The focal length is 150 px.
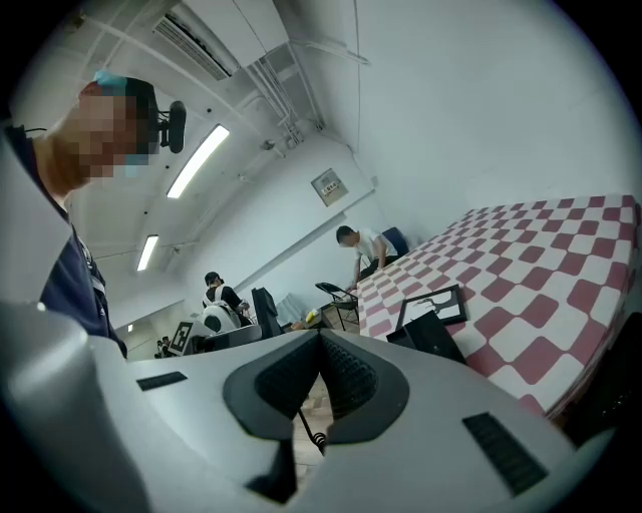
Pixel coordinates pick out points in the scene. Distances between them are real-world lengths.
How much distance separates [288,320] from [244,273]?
1.533 m

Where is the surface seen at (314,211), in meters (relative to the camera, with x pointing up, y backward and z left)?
(0.783, -2.651, 0.127)

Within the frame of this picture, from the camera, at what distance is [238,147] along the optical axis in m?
2.007

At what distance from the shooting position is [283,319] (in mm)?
2400

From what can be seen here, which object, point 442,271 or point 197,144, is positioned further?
point 197,144

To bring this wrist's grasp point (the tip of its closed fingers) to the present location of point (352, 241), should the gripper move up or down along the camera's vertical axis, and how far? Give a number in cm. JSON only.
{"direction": "up", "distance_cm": 21.4}

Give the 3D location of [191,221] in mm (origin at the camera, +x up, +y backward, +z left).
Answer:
(749, -2720, 2906)

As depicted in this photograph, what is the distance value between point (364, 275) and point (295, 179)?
2065 millimetres

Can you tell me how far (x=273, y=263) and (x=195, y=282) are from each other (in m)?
2.679

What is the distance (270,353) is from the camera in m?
0.077

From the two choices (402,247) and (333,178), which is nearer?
(402,247)

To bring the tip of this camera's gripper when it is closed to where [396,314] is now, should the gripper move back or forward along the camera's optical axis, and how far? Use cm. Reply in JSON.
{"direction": "forward", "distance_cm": 37.6}

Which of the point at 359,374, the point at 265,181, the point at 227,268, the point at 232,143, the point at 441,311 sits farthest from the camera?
the point at 227,268

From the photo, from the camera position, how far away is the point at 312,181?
8.376 feet

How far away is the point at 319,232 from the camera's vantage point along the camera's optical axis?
2730 mm

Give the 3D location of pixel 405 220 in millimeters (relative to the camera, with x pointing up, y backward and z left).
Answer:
(530, -2117, -1291)

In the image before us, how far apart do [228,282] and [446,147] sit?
418.3 cm

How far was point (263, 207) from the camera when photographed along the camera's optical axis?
2.793 m

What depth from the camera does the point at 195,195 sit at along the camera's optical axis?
7.472 ft

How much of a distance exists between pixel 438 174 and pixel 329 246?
6.739 ft

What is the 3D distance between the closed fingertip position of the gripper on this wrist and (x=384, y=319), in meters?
0.493

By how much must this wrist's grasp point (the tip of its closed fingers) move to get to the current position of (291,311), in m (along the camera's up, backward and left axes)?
(-0.886, -2.327, 0.499)

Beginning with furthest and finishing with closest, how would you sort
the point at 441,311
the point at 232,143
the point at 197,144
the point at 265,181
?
the point at 265,181, the point at 232,143, the point at 197,144, the point at 441,311

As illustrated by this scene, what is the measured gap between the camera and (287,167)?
258.0 cm

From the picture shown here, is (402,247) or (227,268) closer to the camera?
(402,247)

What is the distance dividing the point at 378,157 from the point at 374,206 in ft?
2.940

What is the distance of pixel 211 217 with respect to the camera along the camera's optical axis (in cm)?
290.2
